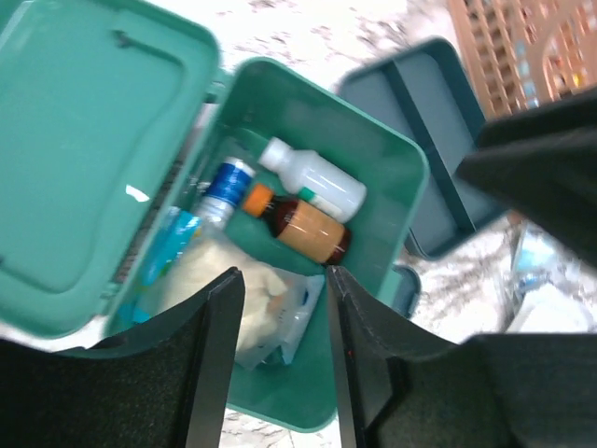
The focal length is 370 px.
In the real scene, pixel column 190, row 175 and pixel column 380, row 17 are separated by 30.9 cm, point to point.
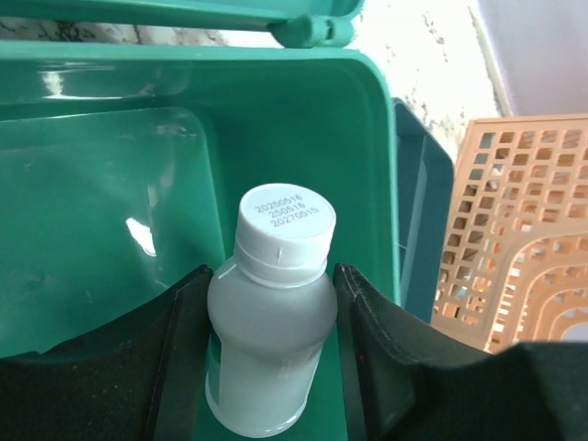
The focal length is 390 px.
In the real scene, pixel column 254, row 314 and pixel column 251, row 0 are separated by 9.0 cm, point to point.
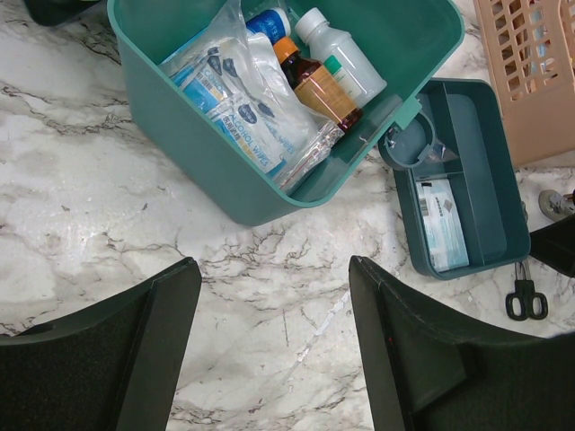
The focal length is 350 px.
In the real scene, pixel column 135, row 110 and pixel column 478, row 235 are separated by 35.4 cm, point to point.
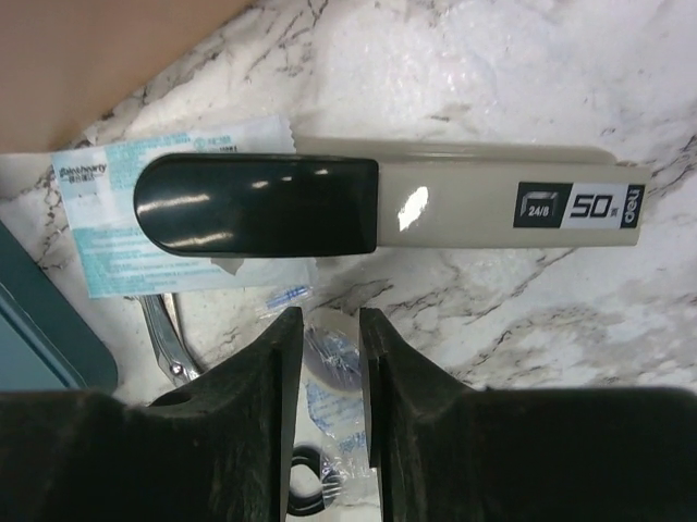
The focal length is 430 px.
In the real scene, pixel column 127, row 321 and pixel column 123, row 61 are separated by 10.4 cm, point to point.
